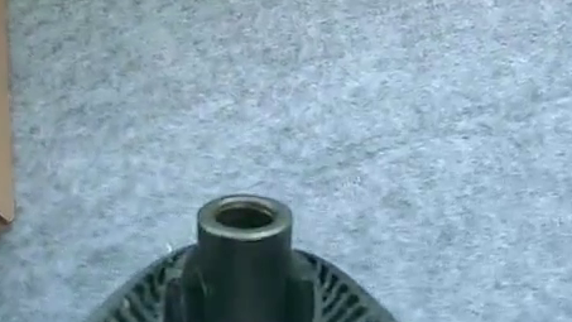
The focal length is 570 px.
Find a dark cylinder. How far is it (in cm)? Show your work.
Pixel: (239, 264)
Endpoints: (201, 288), (284, 294)
Apparent size = √((284 - 201)² + (294 - 288)²) = 83 px
Actual size ≈ 1.6 cm
Distance from the camera = focal length · actual size / apparent size = 570 · 1.6 / 83 = 11.0 cm
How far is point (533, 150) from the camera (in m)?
0.210
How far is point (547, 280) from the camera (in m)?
0.187
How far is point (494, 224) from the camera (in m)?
0.198
